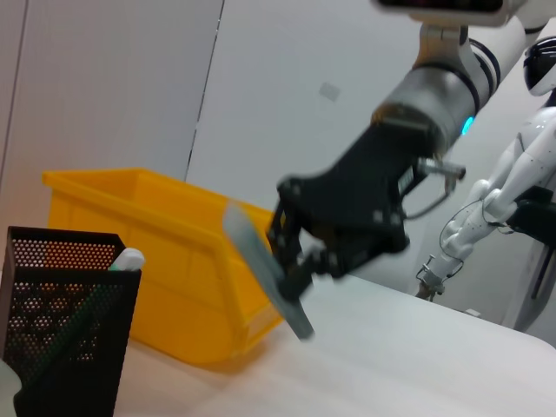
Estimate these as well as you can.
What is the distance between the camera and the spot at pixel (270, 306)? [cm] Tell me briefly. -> Around 47.0cm.
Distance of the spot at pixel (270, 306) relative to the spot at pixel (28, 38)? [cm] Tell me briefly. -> I'd say 32.2cm.
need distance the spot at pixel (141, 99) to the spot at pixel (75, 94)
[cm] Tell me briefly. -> Roughly 13.5cm.
